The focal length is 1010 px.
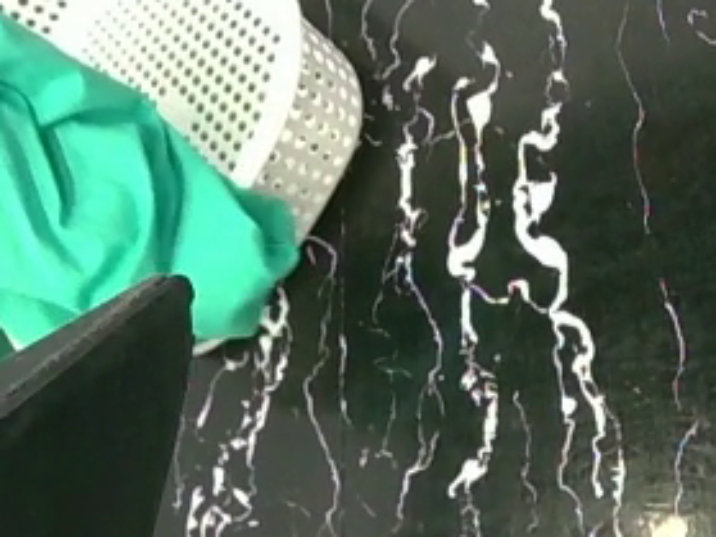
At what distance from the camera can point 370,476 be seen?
0.498 m

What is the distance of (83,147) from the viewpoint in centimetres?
45.5

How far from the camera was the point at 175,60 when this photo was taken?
0.659 metres

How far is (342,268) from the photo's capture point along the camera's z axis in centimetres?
53.7

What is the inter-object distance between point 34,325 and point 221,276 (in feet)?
0.301

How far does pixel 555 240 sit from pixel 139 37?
0.362 meters

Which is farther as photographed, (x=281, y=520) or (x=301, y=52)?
(x=281, y=520)

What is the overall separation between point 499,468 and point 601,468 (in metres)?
0.050

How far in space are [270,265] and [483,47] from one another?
158 mm

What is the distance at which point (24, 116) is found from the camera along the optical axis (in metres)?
0.445

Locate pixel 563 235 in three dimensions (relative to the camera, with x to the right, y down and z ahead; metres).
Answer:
(0.094, -0.015, 0.456)

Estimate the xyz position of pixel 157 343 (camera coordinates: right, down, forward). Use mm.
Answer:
(-27, 10, 142)

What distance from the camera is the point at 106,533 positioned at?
0.412ft

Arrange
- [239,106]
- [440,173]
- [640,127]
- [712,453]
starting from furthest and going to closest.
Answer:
[239,106] → [440,173] → [640,127] → [712,453]

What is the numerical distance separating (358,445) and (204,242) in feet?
0.422

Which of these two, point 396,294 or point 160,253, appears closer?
point 160,253

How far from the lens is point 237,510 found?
54.9 centimetres

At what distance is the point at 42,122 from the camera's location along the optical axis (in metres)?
0.450

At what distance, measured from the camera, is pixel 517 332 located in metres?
0.461

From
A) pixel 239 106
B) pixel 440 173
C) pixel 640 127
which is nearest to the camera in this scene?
pixel 640 127

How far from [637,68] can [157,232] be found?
228 mm

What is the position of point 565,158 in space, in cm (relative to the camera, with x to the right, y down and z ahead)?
(9.7, -5.2, 46.2)
